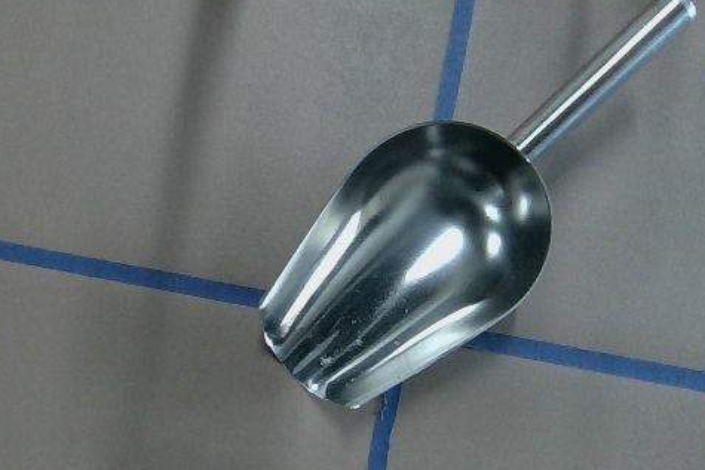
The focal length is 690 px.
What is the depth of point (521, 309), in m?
0.35
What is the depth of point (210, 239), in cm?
36.1
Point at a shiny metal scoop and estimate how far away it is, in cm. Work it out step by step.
Position in the image: (428, 245)
Endpoints: (427, 123), (548, 243)
Size in the image = √((548 - 427)² + (243 - 123)²) = 170 px
Real size ≈ 7.7 cm
Depth = focal length × real size / size in the image = 690 × 7.7 / 170 = 31.3 cm
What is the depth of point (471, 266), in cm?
32.5
